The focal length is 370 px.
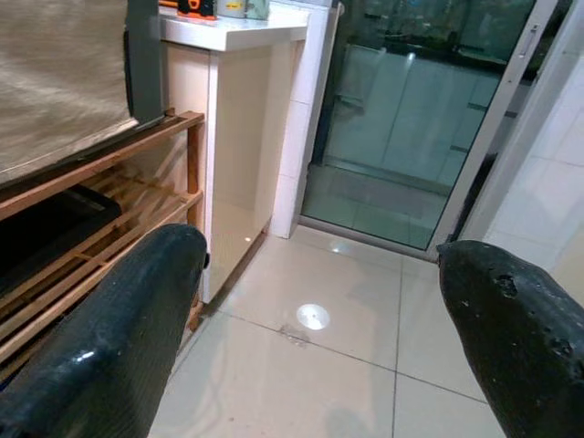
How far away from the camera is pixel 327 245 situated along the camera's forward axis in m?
1.380

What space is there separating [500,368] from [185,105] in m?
0.745

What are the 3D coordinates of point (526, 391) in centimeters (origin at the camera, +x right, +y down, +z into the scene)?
(4.3, 3.2, 6.7)

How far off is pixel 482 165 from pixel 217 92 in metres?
0.910

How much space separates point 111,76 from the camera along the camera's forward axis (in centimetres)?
48.8

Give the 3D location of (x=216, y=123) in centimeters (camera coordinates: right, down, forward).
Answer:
(-15.4, -18.2, 74.1)

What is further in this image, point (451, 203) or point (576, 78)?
point (451, 203)

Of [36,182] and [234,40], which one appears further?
[234,40]

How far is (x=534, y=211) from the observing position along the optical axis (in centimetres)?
106.2

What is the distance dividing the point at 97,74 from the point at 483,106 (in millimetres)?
1088

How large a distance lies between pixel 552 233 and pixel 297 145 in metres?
0.804

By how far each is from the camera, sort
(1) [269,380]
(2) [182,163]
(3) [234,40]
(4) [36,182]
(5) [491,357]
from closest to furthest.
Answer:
(5) [491,357] → (4) [36,182] → (3) [234,40] → (2) [182,163] → (1) [269,380]

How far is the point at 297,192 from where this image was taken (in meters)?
1.306

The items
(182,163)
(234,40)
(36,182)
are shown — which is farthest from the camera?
(182,163)

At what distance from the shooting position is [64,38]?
1.327 feet

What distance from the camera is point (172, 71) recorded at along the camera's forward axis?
70.3 centimetres

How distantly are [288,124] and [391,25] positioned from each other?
1.429 ft

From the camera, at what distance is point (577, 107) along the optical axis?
0.934 meters

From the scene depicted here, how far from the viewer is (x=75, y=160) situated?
471 mm

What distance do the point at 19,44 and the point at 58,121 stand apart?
8.7cm

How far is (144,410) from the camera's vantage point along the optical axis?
0.069 m

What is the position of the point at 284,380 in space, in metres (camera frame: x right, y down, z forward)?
(-0.021, 0.413, 0.905)
